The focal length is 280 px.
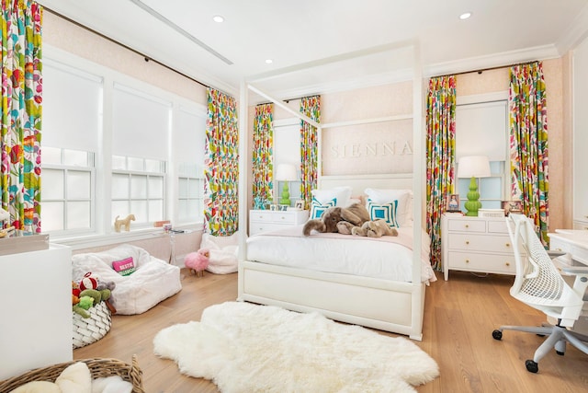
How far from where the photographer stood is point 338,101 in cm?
430

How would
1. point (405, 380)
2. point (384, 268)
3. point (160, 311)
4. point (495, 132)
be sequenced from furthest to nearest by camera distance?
1. point (495, 132)
2. point (160, 311)
3. point (384, 268)
4. point (405, 380)

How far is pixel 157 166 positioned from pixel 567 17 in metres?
4.71

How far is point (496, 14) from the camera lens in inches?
103

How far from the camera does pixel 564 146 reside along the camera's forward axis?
3.19m

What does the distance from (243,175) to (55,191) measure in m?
1.83

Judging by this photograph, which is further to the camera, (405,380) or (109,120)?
(109,120)

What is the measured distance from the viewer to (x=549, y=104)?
328 cm

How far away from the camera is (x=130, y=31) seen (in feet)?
9.60

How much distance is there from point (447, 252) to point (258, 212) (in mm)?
2607

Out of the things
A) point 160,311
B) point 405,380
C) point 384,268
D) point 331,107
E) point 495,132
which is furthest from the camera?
point 331,107

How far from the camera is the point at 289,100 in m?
4.61

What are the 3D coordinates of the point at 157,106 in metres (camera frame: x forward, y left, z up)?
(3.56, 1.74, 1.15)

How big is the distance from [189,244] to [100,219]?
1256 millimetres

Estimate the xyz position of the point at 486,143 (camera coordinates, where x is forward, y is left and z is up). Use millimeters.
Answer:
(3559, -2452, 679)

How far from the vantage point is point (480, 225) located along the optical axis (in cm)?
313

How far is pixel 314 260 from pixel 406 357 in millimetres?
888

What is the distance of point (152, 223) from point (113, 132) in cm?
118

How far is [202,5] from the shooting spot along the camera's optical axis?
8.21 ft

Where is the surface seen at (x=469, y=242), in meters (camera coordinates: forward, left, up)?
(3.19, -2.00, -0.52)

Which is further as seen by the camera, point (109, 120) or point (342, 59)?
point (109, 120)

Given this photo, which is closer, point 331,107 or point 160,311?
point 160,311

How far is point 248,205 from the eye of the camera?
4.89m
